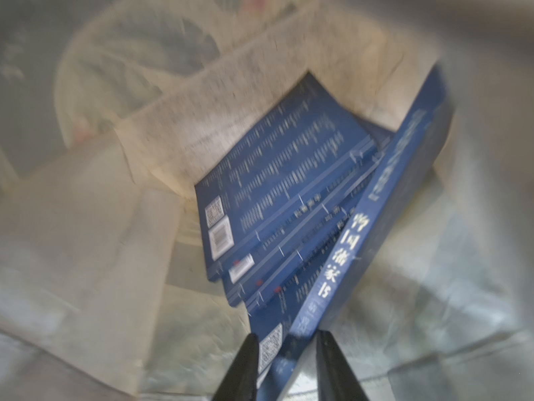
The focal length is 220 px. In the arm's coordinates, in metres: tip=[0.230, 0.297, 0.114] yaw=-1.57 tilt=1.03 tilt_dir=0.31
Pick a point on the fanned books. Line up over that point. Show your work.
Fanned books: at (289, 174)
Spot straight below the gripper: (290, 336)
Gap right in the image ≈ -0.018 m
Gap up in the image ≈ 0.106 m
Image right, in the arm's axes = (cos(yaw), sin(yaw)) = (cos(-1.57), sin(-1.57)) = (0.001, -1.000)
Image up, in the arm's axes = (-sin(yaw), cos(yaw)) = (1.000, 0.001)
Move = gap right × image right + gap up × image up = -0.018 × (0.001, -1.000) + 0.106 × (1.000, 0.001) = (0.106, 0.018) m
Goal = tip + move = (0.230, 0.297) + (0.106, 0.018) = (0.336, 0.315) m
Distance to move = √(0.106² + 0.018²) = 0.108 m
Already lined up (within 0.02 m)? 0.108 ≥ 0.02, so no
